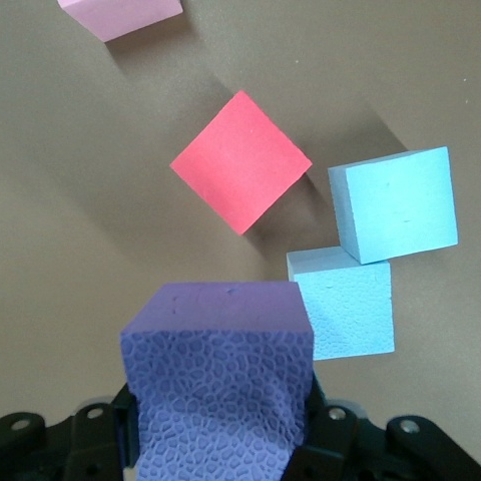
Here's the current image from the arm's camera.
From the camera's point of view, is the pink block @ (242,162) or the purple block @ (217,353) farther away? The pink block lies farther out.
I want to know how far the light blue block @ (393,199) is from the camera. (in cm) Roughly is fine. Somewhere near 23 cm.
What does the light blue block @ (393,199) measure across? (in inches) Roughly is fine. Just about 3 in.
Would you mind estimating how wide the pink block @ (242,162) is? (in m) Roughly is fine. roughly 0.06 m
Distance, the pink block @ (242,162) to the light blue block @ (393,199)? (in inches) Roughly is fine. Somewhere around 4 in.
